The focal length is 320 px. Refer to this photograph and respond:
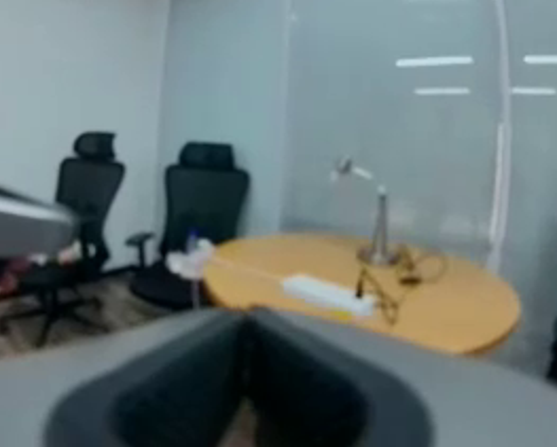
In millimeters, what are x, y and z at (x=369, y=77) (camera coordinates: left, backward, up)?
(-465, -1443, 702)

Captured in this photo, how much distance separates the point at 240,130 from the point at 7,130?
4.842 feet

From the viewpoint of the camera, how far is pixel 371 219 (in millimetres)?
1564

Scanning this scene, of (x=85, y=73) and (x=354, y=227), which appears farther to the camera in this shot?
(x=85, y=73)

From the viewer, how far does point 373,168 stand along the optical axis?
1517 millimetres

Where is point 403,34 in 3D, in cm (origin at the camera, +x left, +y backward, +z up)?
(-62.6, -131.8, 87.3)

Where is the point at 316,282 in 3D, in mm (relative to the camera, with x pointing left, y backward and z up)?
(-103, -876, -161)

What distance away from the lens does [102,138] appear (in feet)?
5.59

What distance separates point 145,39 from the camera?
6.989ft

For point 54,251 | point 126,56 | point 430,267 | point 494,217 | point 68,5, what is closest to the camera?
point 54,251

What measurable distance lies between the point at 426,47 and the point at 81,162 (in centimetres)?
203.1

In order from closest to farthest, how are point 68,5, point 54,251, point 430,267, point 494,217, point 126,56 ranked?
point 54,251 → point 430,267 → point 494,217 → point 68,5 → point 126,56

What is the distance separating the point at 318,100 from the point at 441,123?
62.8 centimetres

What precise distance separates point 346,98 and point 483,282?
40.96 inches

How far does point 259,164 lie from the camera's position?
6.111 ft

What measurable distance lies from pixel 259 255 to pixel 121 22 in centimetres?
212.8

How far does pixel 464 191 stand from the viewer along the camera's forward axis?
1.33 meters

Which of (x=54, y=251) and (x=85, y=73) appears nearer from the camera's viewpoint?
(x=54, y=251)

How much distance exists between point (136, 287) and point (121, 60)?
5.571 feet

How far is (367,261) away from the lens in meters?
1.15

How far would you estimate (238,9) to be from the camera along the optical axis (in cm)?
175.4

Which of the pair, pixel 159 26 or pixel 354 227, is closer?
pixel 354 227

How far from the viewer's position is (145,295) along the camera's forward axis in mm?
1439
